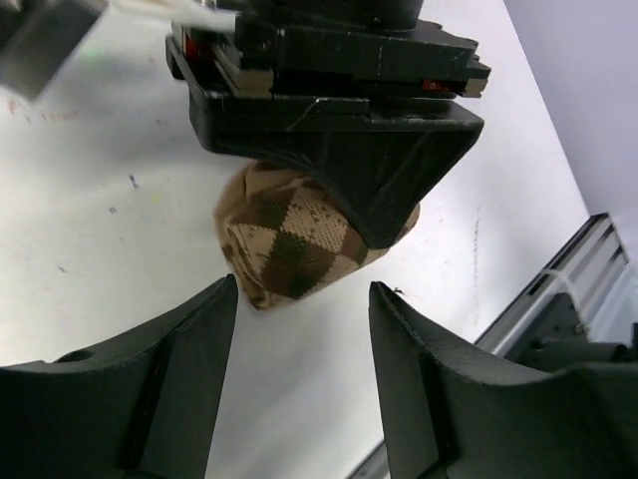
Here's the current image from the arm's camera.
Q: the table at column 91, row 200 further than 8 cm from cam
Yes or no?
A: Yes
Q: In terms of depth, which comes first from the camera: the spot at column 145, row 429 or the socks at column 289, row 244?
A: The spot at column 145, row 429
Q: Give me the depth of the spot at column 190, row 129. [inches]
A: ~7.7 in
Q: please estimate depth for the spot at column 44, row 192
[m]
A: ~0.154 m
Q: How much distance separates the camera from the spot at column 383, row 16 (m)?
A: ~0.108 m
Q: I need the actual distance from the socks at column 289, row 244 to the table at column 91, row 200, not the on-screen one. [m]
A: ~0.085 m
